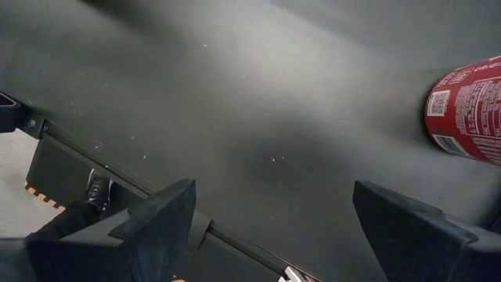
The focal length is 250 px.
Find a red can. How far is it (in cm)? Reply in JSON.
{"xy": [463, 104], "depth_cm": 14.2}
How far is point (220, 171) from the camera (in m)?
0.218
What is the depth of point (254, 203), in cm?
21.6
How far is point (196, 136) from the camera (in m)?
0.218
